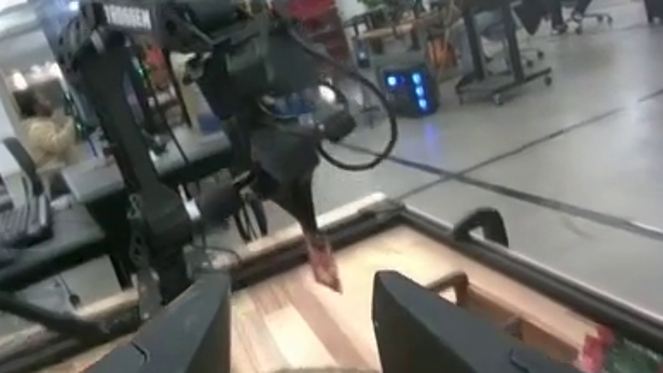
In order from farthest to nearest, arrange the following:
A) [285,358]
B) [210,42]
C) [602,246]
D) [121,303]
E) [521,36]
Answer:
1. [521,36]
2. [602,246]
3. [121,303]
4. [285,358]
5. [210,42]

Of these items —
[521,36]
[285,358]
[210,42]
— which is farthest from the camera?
[521,36]

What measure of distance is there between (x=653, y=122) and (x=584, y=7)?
1958mm

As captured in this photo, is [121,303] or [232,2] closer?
[232,2]

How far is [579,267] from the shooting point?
2.224 m

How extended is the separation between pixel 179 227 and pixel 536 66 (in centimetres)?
493.0

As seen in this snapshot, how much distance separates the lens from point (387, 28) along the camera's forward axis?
5.031 metres

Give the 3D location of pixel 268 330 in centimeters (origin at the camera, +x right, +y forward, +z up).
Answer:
(-7.9, 68.3, -17.8)

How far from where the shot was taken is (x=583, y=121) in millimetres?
3831

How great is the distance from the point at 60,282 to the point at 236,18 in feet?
2.500

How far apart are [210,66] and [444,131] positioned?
4.060 m

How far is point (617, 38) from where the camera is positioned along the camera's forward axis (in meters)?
5.531

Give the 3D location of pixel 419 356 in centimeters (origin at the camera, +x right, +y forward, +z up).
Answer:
(1.3, 8.6, -2.5)

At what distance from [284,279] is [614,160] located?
2.740 m

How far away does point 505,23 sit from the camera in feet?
16.097

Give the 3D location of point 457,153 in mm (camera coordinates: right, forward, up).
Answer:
(813, 3852, 216)

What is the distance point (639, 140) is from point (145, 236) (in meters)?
3.147

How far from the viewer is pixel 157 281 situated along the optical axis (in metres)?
0.816

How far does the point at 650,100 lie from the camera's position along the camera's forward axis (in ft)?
12.511

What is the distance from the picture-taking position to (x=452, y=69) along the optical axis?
16.640ft

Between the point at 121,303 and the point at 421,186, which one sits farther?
the point at 421,186

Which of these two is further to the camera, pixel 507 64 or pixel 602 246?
pixel 507 64

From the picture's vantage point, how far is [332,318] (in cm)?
67.5
